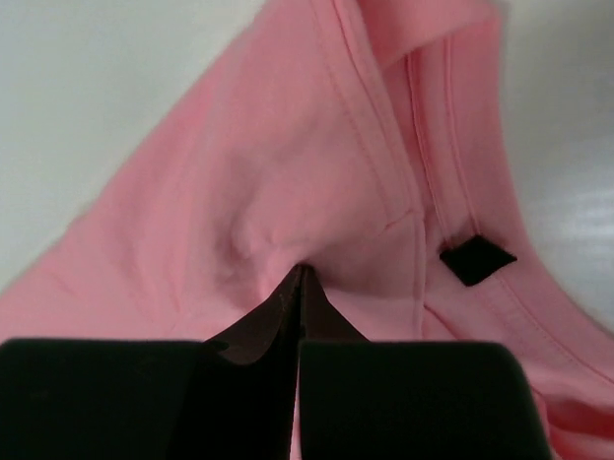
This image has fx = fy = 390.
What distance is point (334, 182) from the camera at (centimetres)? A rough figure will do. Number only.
13

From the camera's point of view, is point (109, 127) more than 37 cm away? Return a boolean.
false

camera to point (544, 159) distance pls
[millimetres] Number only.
104

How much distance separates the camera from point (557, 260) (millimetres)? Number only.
117

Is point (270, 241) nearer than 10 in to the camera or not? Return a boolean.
true

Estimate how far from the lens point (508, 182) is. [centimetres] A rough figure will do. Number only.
11

